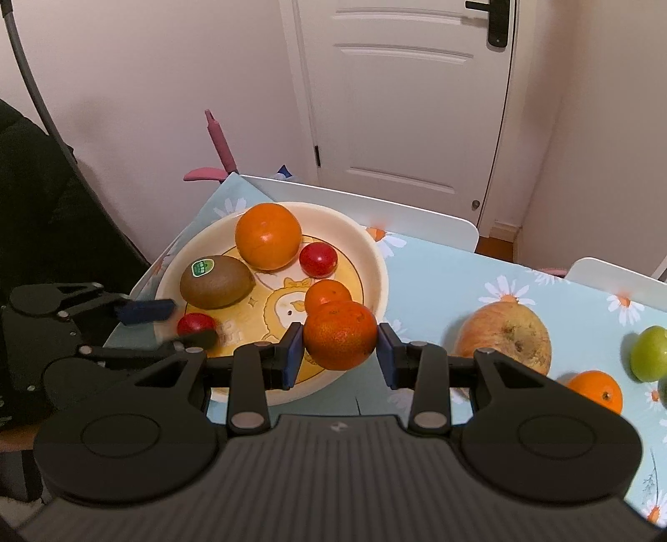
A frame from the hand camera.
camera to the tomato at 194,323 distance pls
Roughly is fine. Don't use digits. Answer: Twenty-one centimetres
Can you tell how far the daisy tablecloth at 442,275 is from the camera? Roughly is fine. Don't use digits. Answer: Twenty-seven centimetres
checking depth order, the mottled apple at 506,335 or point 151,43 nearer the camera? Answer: The mottled apple at 506,335
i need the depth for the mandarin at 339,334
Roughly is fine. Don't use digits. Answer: Twelve centimetres
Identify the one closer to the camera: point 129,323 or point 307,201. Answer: Point 129,323
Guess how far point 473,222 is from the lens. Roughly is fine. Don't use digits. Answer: One hundred twenty-nine centimetres
